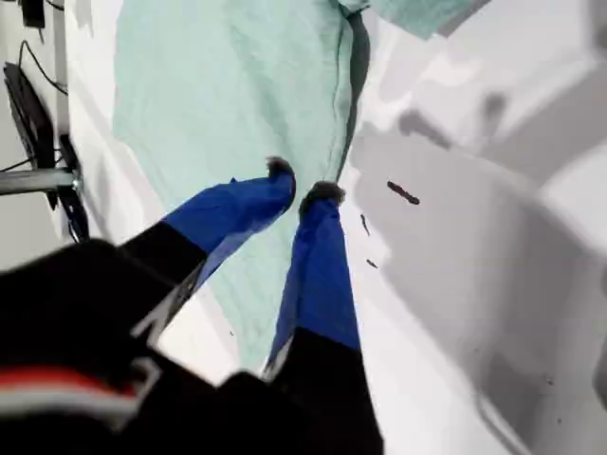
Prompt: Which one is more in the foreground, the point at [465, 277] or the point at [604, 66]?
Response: point at [604, 66]

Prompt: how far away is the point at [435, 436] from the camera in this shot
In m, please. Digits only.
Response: 0.196

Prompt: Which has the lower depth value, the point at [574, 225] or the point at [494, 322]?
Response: point at [574, 225]

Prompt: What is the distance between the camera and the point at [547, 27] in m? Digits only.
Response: 0.136

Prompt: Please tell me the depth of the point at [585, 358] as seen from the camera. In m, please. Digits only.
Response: 0.145

